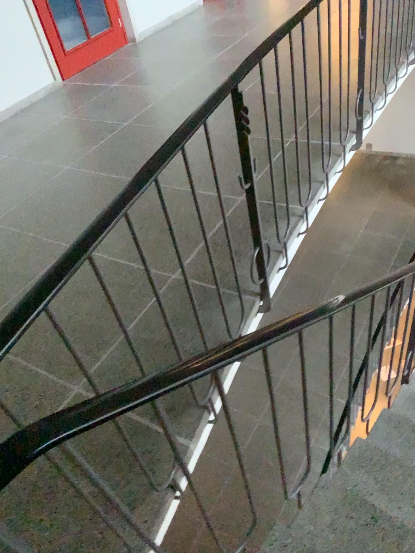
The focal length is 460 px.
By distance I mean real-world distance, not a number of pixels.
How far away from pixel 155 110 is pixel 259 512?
3.17 metres

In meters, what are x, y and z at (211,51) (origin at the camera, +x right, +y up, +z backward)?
(0.05, 2.19, -4.58)

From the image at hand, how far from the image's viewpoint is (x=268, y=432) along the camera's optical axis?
129 cm

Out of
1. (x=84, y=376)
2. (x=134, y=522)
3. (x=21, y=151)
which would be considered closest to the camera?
(x=134, y=522)

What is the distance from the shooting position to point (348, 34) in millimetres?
2893

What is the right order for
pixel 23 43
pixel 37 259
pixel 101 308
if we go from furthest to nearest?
1. pixel 23 43
2. pixel 37 259
3. pixel 101 308

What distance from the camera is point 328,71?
2736 mm

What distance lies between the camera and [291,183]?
8.22 ft

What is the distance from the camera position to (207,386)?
4.87 ft

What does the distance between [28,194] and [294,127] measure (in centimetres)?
178

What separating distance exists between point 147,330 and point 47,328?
1.54 feet

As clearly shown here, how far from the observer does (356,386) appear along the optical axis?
1.78 meters

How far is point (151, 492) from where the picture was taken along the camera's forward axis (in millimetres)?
1401

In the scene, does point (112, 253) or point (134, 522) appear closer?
point (134, 522)

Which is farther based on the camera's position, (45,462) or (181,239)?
(181,239)

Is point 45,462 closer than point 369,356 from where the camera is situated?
Yes

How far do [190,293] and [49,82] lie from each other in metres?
3.57

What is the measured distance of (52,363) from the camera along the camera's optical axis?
190cm

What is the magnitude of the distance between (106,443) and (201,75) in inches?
139

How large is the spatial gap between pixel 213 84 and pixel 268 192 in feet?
6.35

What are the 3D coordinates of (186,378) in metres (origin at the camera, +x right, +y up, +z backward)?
(-0.04, -0.19, -0.81)

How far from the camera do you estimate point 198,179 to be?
240 centimetres

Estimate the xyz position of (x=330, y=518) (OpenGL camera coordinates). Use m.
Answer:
(0.42, -0.85, -1.57)
